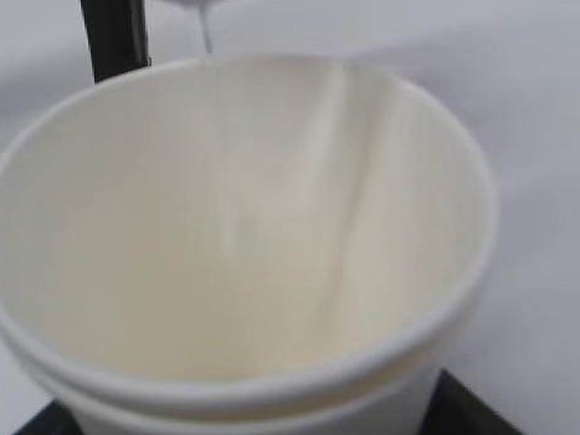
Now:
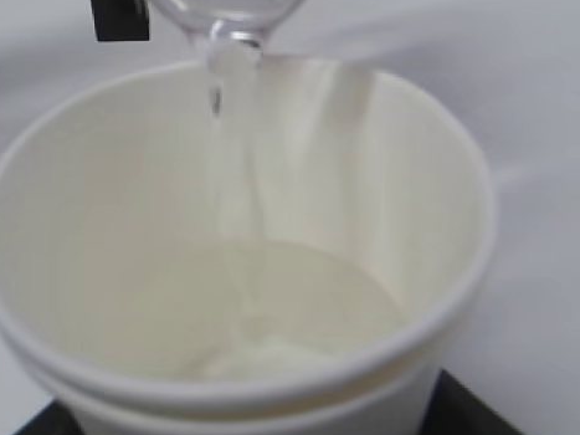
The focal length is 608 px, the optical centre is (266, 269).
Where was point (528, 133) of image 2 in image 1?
[528, 140]
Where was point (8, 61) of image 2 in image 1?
[7, 87]
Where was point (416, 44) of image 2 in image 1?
[413, 56]
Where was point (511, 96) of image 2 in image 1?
[509, 104]
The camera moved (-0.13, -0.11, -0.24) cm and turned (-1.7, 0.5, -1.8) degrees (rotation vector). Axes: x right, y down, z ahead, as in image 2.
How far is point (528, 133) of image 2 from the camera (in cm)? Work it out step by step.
Same point in image 1: (528, 140)
Lens distortion: small
Without the rotation = (528, 140) rotated by (1.7, -0.5, 1.8) degrees = (528, 130)
Shift in y = 130 − 133 = -3 px, too small to triangulate
Estimated depth ≈ 29.8 cm
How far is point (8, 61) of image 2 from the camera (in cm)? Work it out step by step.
Same point in image 1: (7, 87)
Lens distortion: small
Without the rotation = (7, 87) rotated by (1.7, -0.5, 1.8) degrees = (4, 58)
Shift in x = 4 − 8 = -4 px, too small to triangulate
Estimated depth ≈ 38.9 cm
